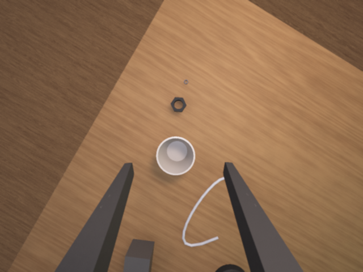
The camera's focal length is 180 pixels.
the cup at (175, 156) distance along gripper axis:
0.25 m.
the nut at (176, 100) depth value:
0.41 m.
